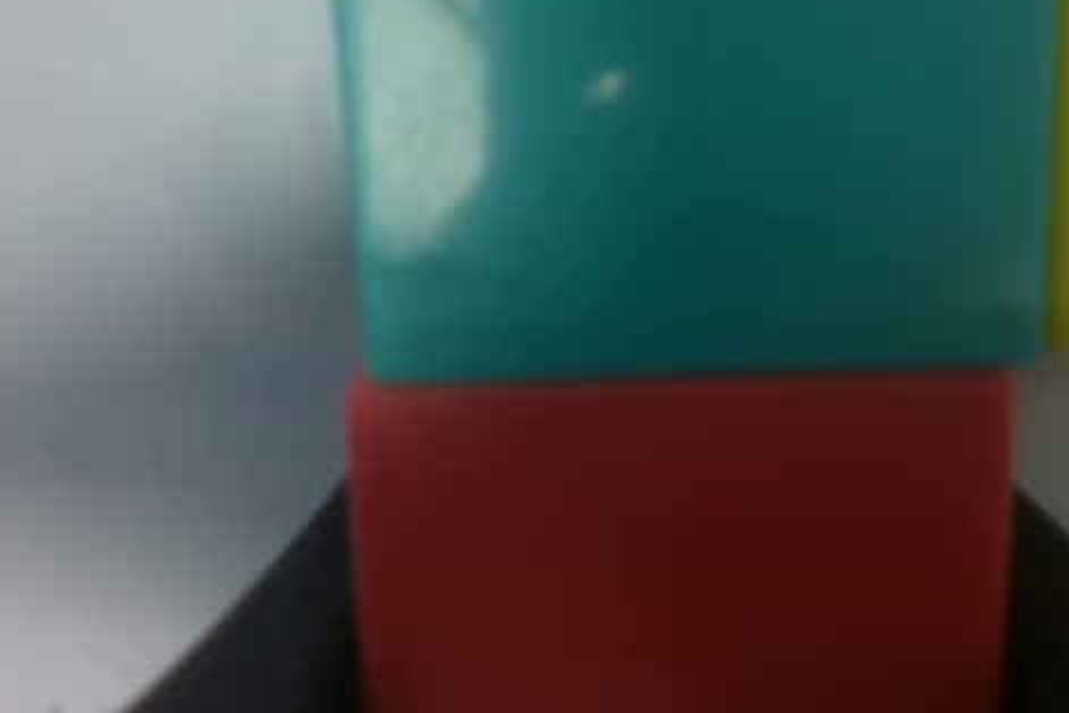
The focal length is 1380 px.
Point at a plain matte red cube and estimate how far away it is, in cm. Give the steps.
Pixel: (706, 546)
Edges: (357, 543), (1008, 543)
Size in pixels = 1008 - 357 = 651 px
True size ≈ 4.6 cm
Depth = focal length * true size / size in pixels = 1380 * 4.6 / 651 = 9.8 cm
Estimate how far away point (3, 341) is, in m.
0.119
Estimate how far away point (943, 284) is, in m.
0.096
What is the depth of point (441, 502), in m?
0.097
